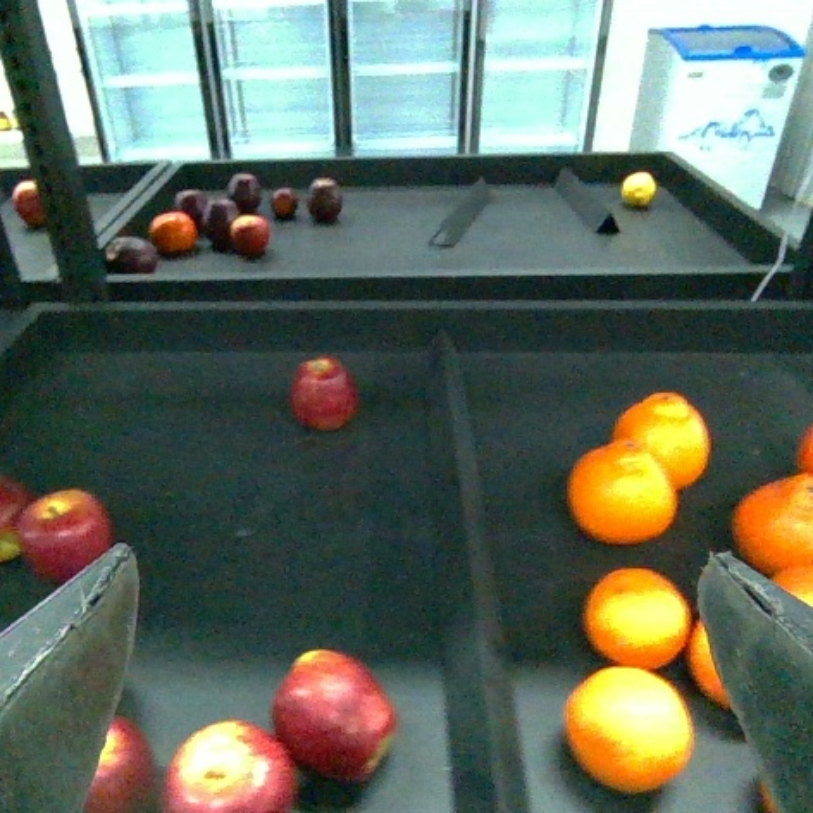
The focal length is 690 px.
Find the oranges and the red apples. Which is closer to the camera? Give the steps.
Oranges: at (620, 491), depth ≈ 60.5 cm
Red apples: at (329, 710), depth ≈ 43.8 cm
Depths: 43.8 < 60.5
Closer: red apples
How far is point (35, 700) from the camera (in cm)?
7.3
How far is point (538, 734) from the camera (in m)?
0.47
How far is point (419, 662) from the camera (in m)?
0.54
